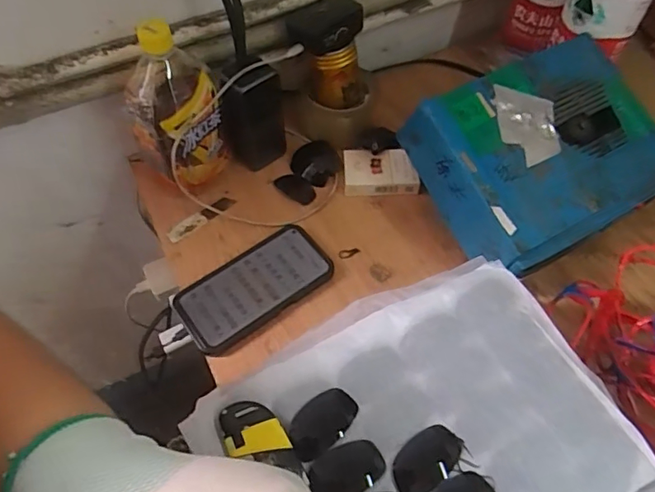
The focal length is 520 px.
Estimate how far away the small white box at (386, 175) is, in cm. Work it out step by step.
Edges: (344, 176), (418, 174)
Actual size across the view: about 9.0 cm
Size in the image = sqrt((418 - 344)^2 + (176 - 174)^2) = 74 px
Distance from the camera = focal length * actual size / size in the image = 520 * 9.0 / 74 = 63.2 cm
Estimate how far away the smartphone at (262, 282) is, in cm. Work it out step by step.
Edges: (189, 335), (321, 248)
Actual size across the view: about 16.8 cm
Size in the image = sqrt((321 - 189)^2 + (335 - 248)^2) = 158 px
Distance from the camera = focal length * actual size / size in the image = 520 * 16.8 / 158 = 55.3 cm
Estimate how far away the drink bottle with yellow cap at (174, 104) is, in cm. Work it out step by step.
Edges: (160, 18), (185, 183)
Actual size across the view: about 18.1 cm
Size in the image = sqrt((185 - 160)^2 + (183 - 18)^2) = 167 px
Distance from the camera = focal length * actual size / size in the image = 520 * 18.1 / 167 = 56.4 cm
